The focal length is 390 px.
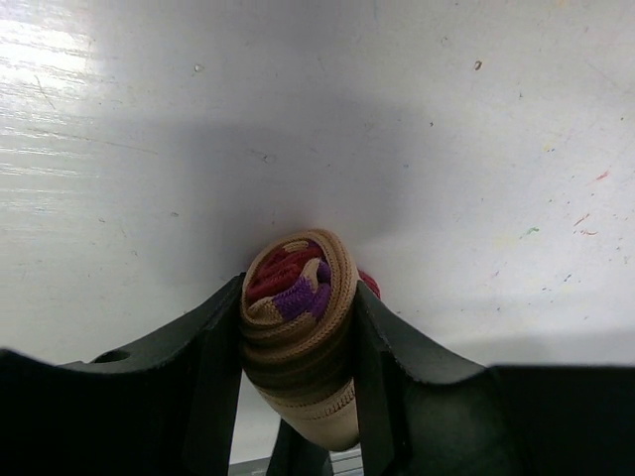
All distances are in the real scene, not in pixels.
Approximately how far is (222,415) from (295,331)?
3.1 cm

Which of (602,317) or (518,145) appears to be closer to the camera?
(518,145)

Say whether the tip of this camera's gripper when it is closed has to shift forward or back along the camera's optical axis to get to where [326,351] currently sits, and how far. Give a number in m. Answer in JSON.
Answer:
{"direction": "back", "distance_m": 0.026}

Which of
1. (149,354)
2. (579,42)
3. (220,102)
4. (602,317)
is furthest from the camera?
(602,317)

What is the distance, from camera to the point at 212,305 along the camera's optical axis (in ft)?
0.365

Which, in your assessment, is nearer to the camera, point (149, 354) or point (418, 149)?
point (149, 354)

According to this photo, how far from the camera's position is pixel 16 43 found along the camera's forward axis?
0.291ft

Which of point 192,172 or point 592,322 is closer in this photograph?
point 192,172

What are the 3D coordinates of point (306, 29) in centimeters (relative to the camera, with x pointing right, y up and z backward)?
(-0.3, 5.7, -10.5)

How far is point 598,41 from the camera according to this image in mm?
134

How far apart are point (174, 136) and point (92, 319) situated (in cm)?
8.5

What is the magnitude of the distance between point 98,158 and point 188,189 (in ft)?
0.088

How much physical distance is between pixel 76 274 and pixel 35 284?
1.4 cm

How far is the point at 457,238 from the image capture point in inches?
7.18

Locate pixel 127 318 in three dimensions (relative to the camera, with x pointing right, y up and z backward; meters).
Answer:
(-0.076, -0.032, -0.155)

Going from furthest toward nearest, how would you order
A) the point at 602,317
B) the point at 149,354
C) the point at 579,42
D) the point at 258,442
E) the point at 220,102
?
the point at 602,317
the point at 258,442
the point at 579,42
the point at 220,102
the point at 149,354

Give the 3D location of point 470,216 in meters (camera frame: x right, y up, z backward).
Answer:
(0.070, 0.011, -0.175)

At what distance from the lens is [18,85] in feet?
0.308

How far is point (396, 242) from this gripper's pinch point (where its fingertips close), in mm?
50

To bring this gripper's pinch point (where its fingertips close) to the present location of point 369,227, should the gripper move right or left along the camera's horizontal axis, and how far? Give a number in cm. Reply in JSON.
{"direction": "right", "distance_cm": 2.8}

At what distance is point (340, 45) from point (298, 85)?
1.6 centimetres

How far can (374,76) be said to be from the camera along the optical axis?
0.390 ft

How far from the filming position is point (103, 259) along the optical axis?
0.134 metres

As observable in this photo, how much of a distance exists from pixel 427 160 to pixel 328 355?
8.0 centimetres

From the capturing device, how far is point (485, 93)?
0.134m

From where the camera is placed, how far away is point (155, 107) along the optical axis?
0.106 metres

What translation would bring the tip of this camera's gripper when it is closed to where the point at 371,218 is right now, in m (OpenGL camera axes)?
(0.028, 0.027, -0.009)
